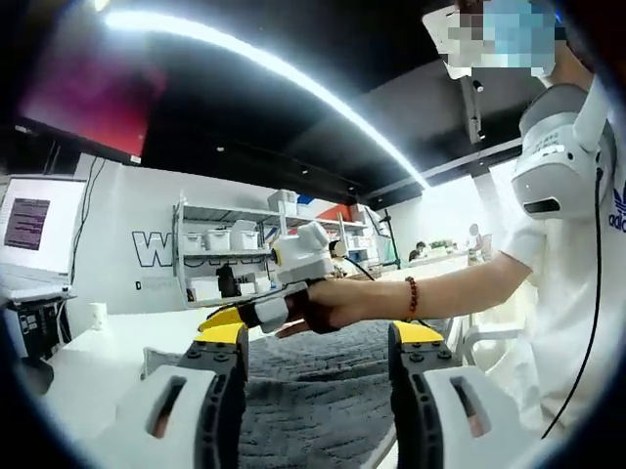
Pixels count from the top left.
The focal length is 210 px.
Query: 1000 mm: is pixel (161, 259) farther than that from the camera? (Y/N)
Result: Y.
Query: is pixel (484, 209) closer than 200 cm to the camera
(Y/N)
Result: N.
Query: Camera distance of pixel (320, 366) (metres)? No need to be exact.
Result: It's about 0.23 m away.
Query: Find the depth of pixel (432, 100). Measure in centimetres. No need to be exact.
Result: Its depth is about 230 cm.
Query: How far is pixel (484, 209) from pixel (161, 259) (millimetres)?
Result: Close to 7077 mm.
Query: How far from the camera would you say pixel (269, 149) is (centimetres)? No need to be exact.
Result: About 315 cm from the camera.
